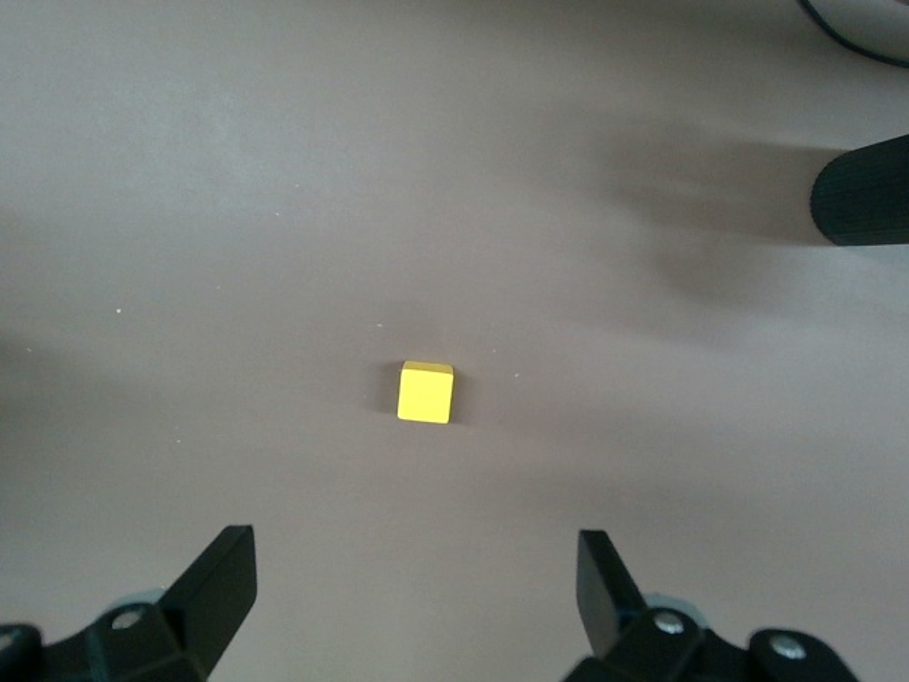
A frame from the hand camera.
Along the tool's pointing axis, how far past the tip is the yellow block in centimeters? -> about 36.3 centimetres
